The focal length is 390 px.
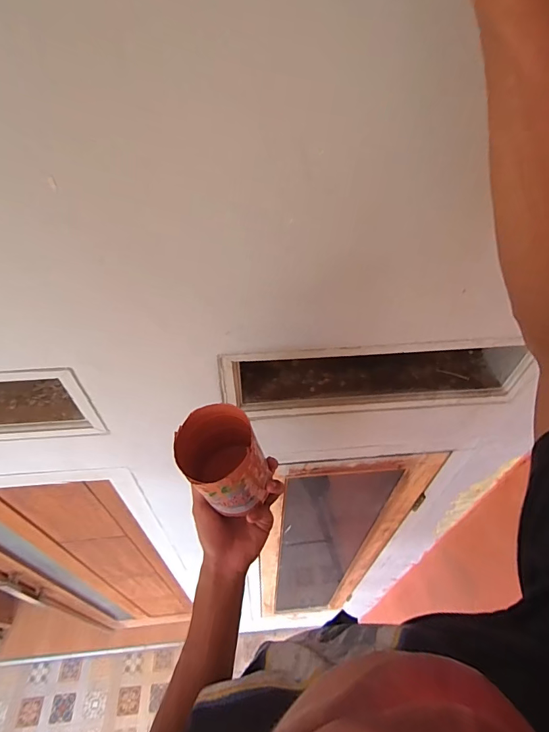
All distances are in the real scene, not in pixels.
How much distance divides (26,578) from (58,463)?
992mm

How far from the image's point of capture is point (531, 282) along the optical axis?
0.841 feet

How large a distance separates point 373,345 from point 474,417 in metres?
0.290

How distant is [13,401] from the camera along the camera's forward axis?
0.604 metres

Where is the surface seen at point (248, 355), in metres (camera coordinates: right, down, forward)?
(-0.035, -0.015, 0.521)

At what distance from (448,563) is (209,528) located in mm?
1078

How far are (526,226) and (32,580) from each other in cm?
173.9

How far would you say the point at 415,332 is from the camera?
1.661 feet

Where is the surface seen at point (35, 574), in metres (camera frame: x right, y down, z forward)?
(-0.844, 0.735, 1.362)

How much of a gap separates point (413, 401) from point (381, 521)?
1.907 feet

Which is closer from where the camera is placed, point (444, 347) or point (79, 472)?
point (444, 347)

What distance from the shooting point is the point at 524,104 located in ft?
0.640

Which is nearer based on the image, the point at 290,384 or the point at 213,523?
the point at 213,523

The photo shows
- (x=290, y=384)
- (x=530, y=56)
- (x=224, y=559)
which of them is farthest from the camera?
(x=290, y=384)

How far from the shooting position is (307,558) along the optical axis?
7.803ft

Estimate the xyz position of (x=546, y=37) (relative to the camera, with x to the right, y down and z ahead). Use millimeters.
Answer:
(124, -150, 176)

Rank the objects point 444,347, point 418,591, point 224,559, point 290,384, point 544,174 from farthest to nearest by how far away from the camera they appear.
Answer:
point 418,591, point 290,384, point 444,347, point 224,559, point 544,174

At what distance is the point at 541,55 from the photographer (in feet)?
0.594

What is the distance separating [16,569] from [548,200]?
1688 mm

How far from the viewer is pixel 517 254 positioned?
252 mm

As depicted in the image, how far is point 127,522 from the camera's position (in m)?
1.116

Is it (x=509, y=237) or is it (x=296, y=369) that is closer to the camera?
(x=509, y=237)

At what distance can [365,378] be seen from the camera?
644mm
